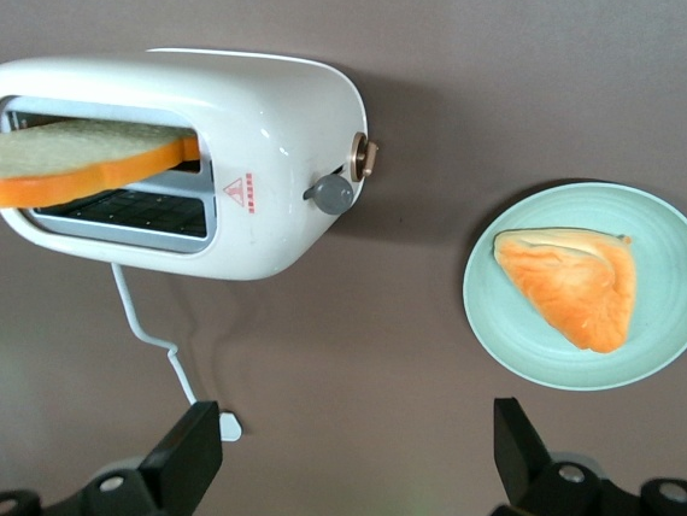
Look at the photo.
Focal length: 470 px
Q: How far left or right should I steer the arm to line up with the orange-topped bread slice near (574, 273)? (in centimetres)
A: Right: 15.4 centimetres.
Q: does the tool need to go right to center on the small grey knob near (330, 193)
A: No.
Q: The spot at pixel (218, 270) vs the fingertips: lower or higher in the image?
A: Higher.
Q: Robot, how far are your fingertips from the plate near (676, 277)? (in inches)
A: Around 13.5 inches.
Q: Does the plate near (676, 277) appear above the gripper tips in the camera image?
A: Yes.
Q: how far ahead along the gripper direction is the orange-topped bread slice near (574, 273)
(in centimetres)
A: Around 21.5 centimetres.
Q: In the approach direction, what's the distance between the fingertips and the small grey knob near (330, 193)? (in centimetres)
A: Around 12.4 centimetres.
